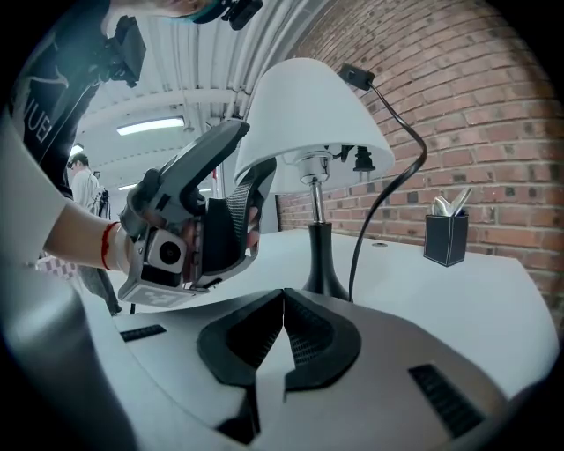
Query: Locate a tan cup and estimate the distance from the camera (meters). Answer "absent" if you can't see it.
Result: absent
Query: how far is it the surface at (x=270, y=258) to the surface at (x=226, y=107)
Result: roughly 2.832 m
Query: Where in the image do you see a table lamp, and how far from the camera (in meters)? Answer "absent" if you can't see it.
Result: (x=308, y=114), 0.087 m
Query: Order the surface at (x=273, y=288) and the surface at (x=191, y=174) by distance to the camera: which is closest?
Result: the surface at (x=191, y=174)
